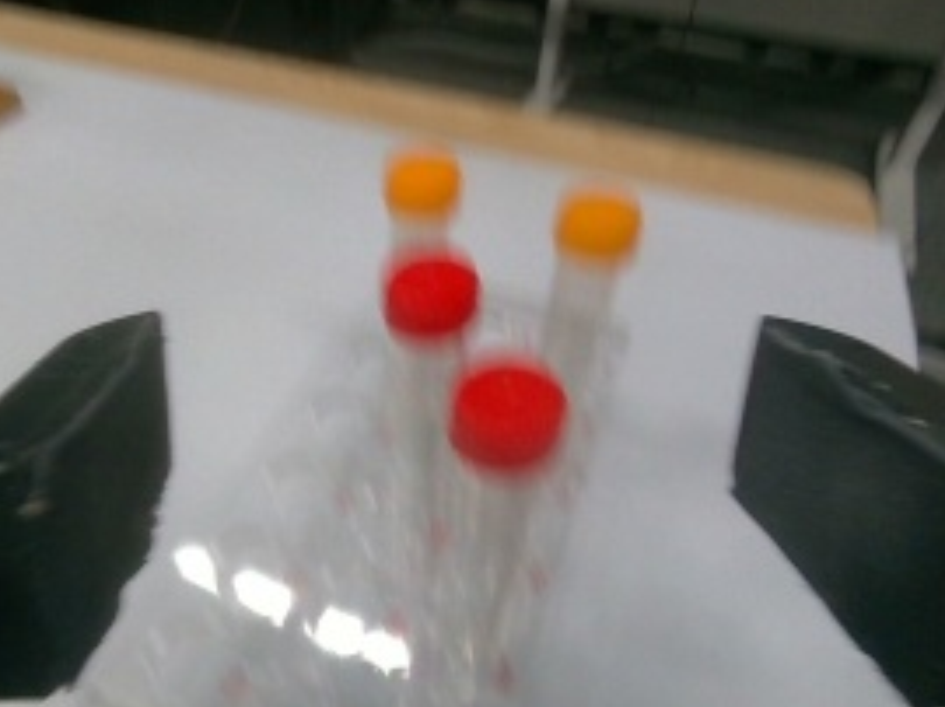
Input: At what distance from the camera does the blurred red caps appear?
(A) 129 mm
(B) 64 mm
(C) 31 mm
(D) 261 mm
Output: A
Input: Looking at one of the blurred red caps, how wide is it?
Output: 19 mm
